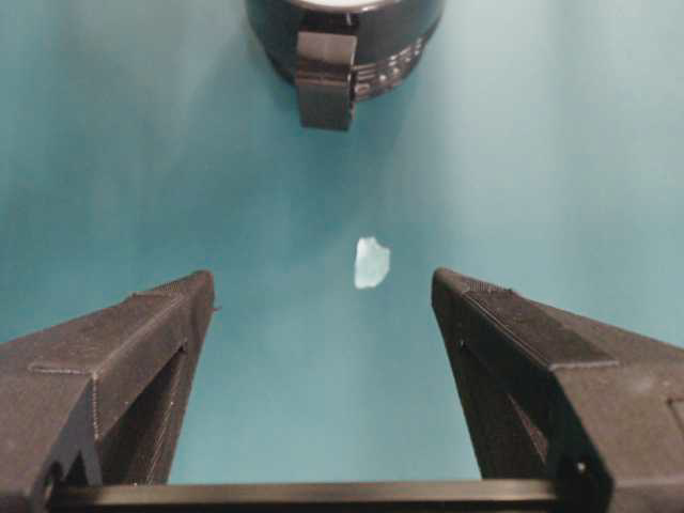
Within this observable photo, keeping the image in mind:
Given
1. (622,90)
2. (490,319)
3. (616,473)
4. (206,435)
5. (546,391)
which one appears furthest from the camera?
(622,90)

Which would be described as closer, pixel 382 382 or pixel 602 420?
pixel 602 420

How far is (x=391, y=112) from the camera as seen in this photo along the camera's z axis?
250mm

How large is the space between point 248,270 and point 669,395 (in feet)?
0.55

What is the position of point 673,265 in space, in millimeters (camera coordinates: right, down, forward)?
(120, 5, 236)

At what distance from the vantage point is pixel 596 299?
0.768 ft

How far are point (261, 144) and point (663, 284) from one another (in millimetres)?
150

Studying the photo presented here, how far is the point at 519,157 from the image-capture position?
0.24 m

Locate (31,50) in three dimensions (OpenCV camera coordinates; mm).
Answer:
(-114, -77, 259)

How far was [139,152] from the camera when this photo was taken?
249 mm

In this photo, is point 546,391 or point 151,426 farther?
point 151,426

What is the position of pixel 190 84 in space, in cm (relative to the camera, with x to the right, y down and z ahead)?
(-5.2, -6.3, 25.4)

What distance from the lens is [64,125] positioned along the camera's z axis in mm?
252

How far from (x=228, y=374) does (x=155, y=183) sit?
0.243 feet

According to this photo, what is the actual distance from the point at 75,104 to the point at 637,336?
21.6 centimetres

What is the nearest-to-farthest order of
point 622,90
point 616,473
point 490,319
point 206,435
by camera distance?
point 616,473 → point 490,319 → point 206,435 → point 622,90

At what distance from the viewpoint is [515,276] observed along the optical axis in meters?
0.24

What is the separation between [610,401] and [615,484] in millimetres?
16

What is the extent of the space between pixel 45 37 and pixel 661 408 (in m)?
0.25

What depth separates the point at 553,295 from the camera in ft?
0.77

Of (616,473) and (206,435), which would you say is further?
(206,435)

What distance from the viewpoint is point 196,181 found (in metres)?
0.25

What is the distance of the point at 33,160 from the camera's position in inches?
9.83
